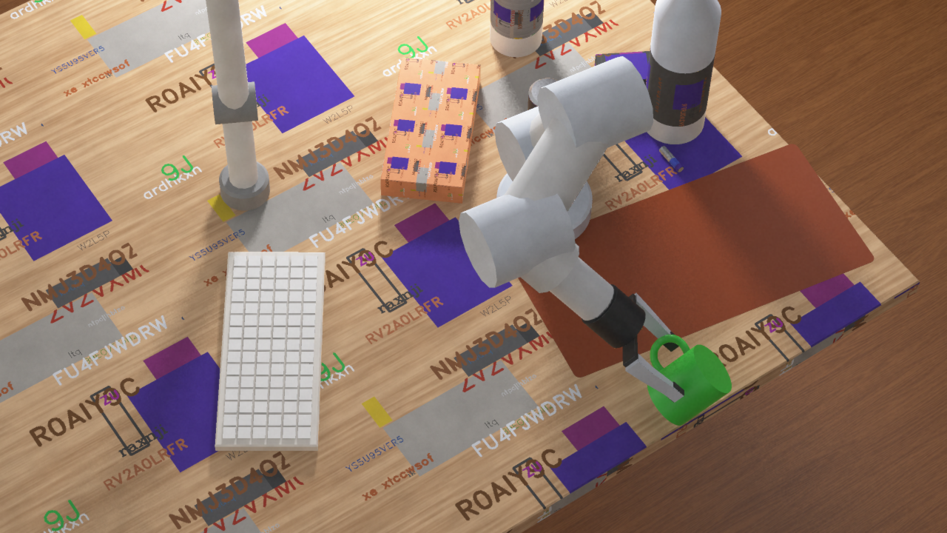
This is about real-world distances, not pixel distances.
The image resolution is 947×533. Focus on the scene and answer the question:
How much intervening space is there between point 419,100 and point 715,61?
1.305 metres

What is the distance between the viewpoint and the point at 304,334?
2.915m

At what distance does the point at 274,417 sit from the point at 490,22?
0.707 metres

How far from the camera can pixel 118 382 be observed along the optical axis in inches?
113.78

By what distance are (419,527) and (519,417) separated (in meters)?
0.204

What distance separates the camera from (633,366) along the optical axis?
272.3 centimetres

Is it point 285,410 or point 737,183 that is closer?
point 285,410

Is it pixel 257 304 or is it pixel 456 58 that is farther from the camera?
pixel 456 58

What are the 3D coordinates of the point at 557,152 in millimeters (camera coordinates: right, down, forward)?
(101, -137, 2679)

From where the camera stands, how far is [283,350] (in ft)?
9.525

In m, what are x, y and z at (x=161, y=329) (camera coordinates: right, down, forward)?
(-0.411, 0.082, 2.938)

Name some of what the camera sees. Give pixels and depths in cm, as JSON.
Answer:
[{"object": "mug", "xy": [692, 377], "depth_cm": 277.3}, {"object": "keyboard", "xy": [271, 352], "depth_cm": 290.2}]

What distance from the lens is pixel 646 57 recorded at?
3.159 metres

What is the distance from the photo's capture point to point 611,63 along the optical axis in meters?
2.714

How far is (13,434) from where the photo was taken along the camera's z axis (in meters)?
2.843

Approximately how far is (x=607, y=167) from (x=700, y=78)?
0.613 ft

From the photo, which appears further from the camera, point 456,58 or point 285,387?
point 456,58

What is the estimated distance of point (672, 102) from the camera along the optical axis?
3050 millimetres
